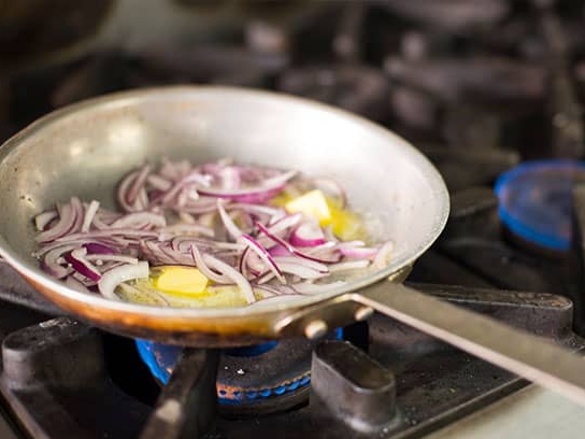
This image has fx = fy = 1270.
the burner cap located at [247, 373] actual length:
8.8 cm.
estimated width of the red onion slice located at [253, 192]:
0.9 cm.
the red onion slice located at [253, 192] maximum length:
6.0 cm.
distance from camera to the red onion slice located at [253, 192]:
77.2 cm.
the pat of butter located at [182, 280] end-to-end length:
2.8 cm.
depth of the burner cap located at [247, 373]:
67.9 cm.
